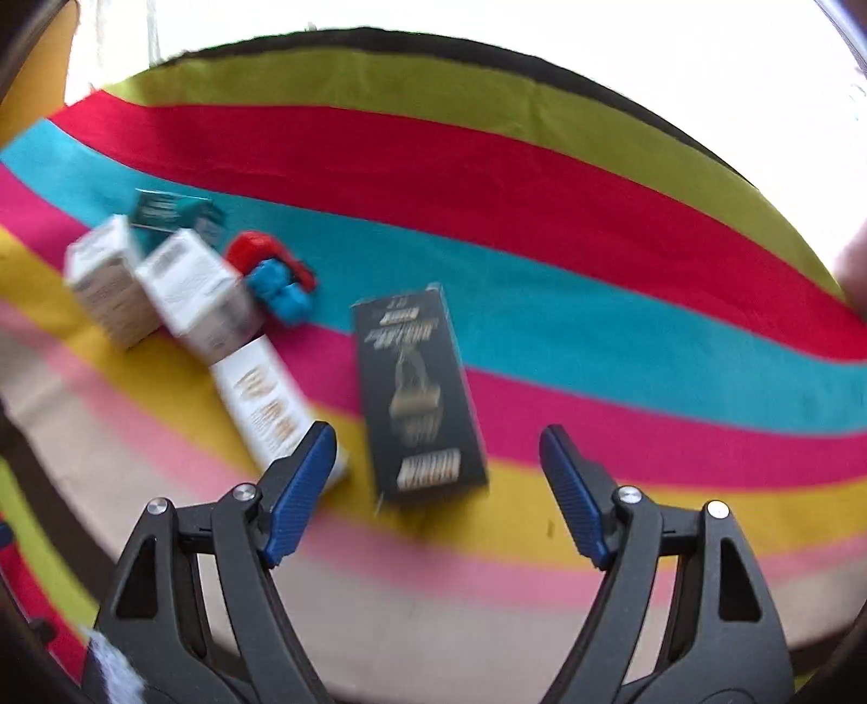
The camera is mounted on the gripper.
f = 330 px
Question: Would you mind estimating how wide the box at pixel x=422, y=431 is?
(A) 41 millimeters
(B) 83 millimeters
(C) 171 millimeters
Answer: A

Question: For the striped cloth and the small carton at pixel x=200, y=297, which is farther from the camera?
(A) the striped cloth
(B) the small carton
Answer: A

Question: Let me check the distance from the box at pixel x=422, y=431 to the small carton at pixel x=200, y=297.
(A) 69 millimeters
(B) 131 millimeters
(C) 250 millimeters
Answer: B

